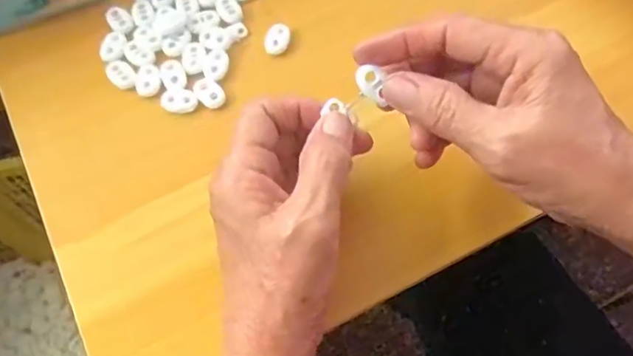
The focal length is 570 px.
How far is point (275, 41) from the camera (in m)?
0.370
